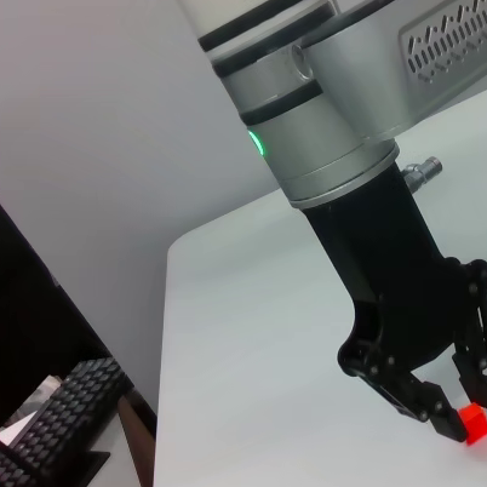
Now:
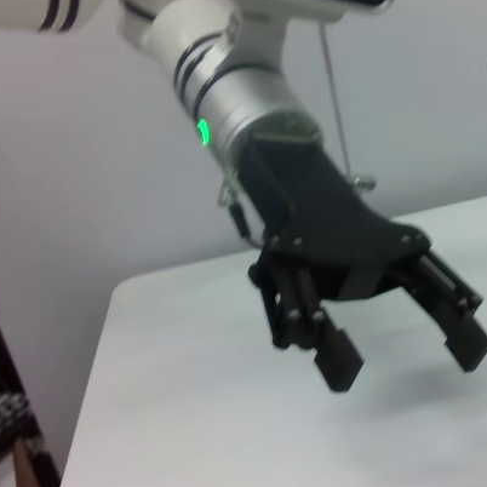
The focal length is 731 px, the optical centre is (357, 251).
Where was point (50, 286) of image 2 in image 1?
[110, 260]
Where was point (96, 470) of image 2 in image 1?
[184, 431]
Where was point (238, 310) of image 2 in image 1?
[284, 253]
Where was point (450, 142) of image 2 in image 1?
hidden
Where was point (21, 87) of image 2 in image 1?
[31, 79]
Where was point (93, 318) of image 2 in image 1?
[157, 280]
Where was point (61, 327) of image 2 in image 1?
[130, 295]
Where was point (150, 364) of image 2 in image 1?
[214, 321]
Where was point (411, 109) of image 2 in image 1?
hidden
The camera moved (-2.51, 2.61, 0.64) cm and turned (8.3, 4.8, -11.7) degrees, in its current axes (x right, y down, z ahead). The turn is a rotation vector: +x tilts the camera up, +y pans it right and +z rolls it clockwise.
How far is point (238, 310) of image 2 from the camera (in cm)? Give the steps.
In image 1: (284, 253)
Lens distortion: small
With the camera's turn undone = (284, 253) rotated by (-8.3, -4.8, 11.7) degrees = (211, 338)
Parallax in y = 338 − 310 = 28 px
Pixels from centre = 338 − 251 = 87 px
Depth = (focal length × move down − pixels from centre × move ahead) ÷ parallax = (731 × 2.61 − 87 × 0.64) ÷ 28 = (1907.91 − 55.68) ÷ 28 = 1852.23 ÷ 28 = 66.2 cm
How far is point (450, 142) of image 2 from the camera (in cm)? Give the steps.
In image 1: hidden, so can't triangulate
Estimated depth ≈ 86.0 cm
